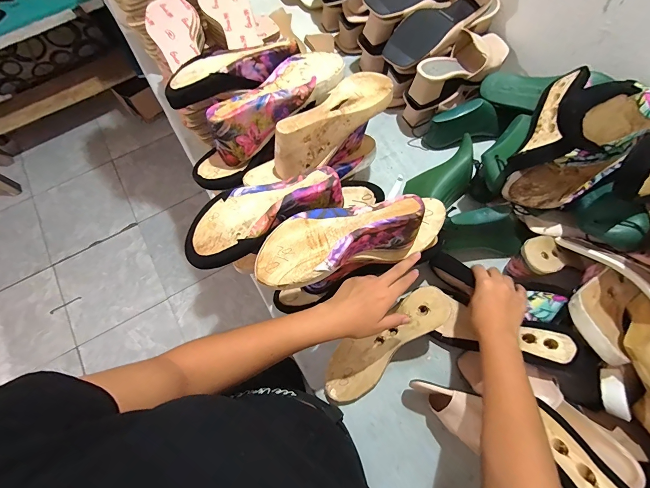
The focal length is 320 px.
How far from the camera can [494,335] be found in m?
0.41

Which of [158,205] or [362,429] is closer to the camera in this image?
[362,429]

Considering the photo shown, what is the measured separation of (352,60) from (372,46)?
0.11 meters

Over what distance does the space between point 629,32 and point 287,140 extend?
1.845ft

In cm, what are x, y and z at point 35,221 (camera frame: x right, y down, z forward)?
(-141.5, -11.0, 155.2)

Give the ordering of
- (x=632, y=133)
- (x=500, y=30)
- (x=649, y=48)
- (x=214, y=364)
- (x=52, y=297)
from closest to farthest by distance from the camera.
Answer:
(x=214, y=364)
(x=632, y=133)
(x=649, y=48)
(x=500, y=30)
(x=52, y=297)

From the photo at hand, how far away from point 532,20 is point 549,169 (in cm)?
34.5

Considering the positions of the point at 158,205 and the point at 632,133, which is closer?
the point at 632,133

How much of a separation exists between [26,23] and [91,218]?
81.1 centimetres

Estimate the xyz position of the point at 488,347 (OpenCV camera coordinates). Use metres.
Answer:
(0.209, 0.132, 0.404)

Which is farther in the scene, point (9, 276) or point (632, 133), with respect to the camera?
point (9, 276)

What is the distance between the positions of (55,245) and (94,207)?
246 mm

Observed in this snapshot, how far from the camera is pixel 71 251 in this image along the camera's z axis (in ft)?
4.88

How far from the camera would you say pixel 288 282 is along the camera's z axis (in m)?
0.36

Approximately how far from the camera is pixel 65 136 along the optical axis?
1730 millimetres

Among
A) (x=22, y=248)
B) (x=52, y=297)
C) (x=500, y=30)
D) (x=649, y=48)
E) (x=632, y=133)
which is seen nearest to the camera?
(x=632, y=133)

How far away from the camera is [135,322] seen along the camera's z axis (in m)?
1.39

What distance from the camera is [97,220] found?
157.8 centimetres

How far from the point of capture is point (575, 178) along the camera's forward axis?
483mm

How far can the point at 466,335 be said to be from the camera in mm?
523

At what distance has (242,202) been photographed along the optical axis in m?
0.40

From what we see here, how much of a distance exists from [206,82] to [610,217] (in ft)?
2.08

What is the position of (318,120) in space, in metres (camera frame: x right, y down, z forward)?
(-0.009, -0.178, 0.455)
